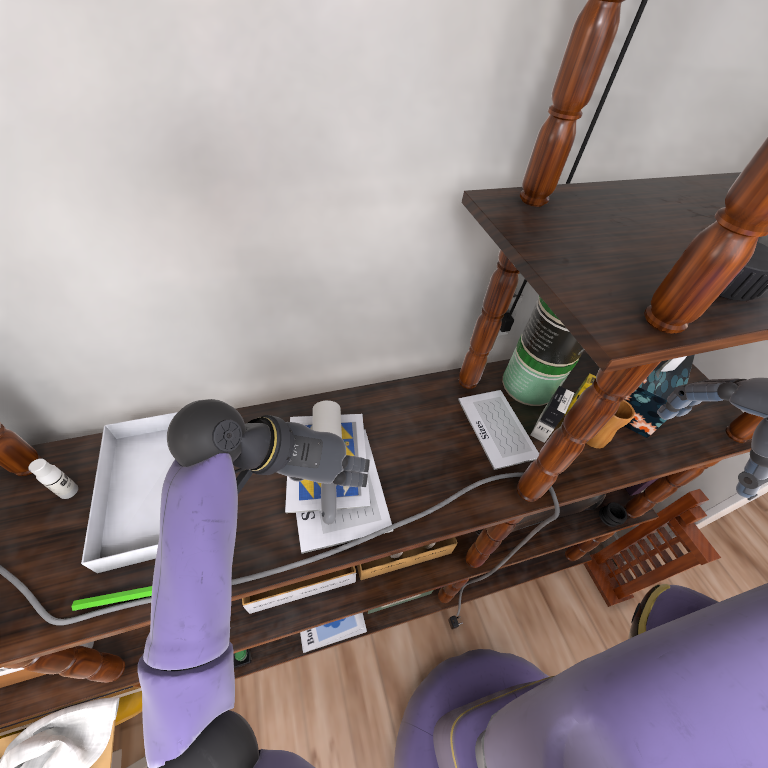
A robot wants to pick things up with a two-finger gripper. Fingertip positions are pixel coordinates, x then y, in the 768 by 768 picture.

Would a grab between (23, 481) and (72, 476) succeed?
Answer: Yes

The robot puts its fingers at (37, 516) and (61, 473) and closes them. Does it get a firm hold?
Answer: No

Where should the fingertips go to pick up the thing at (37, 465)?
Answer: [[33, 487], [65, 463]]

